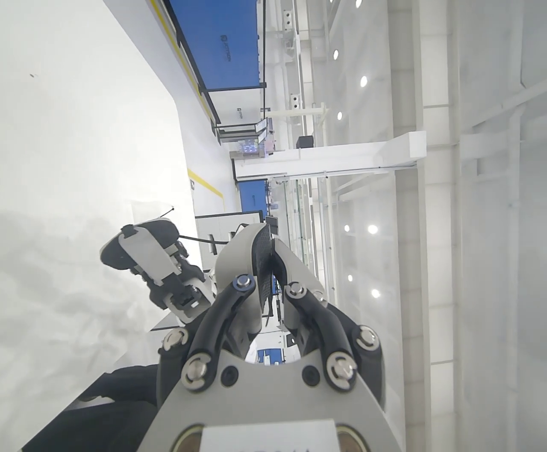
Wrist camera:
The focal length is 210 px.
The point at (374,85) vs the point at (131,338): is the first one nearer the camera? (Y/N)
N
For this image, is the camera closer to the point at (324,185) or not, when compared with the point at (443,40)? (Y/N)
N
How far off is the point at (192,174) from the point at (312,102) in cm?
roughly 382 cm
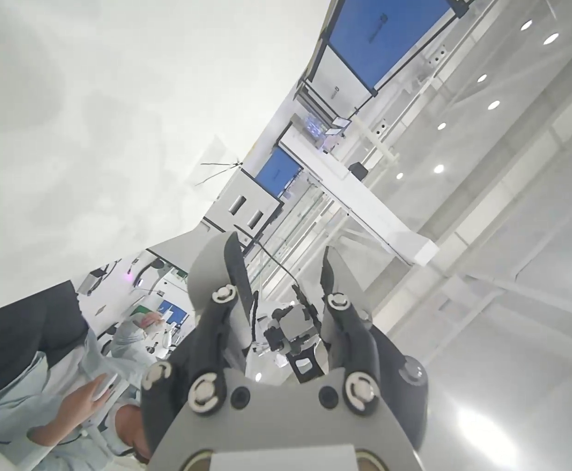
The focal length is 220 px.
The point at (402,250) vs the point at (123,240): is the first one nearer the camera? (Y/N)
N
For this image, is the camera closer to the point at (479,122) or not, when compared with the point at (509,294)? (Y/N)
N
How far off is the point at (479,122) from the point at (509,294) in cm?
roughly 287 cm
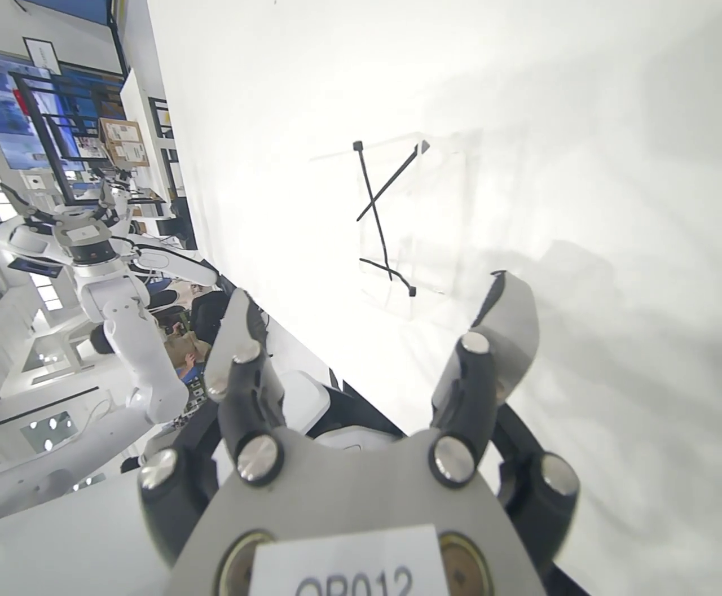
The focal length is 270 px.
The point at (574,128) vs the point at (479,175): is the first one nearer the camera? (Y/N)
Y
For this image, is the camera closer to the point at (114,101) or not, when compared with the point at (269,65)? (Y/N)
N
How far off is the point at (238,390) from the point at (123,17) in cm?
roughly 554 cm
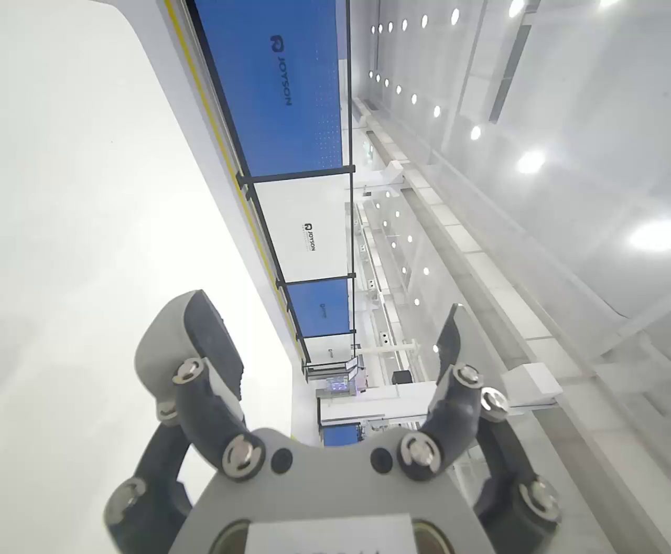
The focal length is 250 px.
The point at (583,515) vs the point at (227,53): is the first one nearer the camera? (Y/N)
N
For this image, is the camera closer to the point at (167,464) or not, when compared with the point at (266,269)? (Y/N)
Y
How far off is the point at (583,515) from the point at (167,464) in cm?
roughly 423 cm
